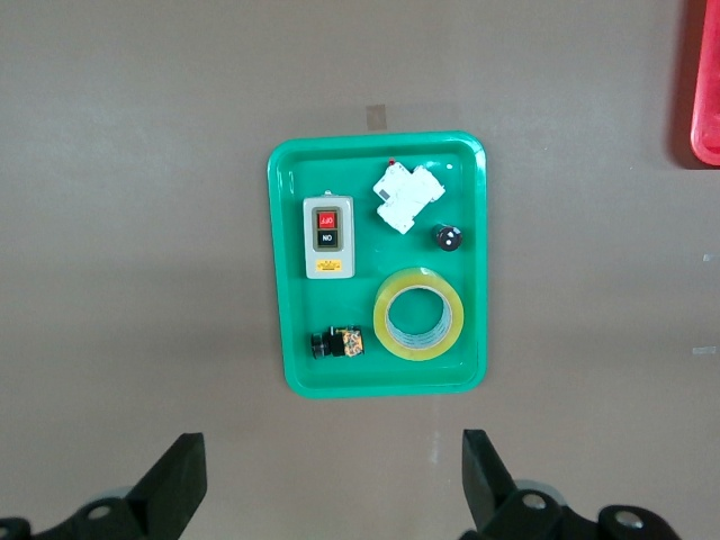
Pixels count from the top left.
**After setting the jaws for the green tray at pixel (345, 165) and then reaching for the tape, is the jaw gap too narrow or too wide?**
Too wide.

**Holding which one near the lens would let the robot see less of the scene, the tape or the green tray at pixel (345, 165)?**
The green tray.

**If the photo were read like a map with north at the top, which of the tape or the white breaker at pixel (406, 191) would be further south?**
The tape.

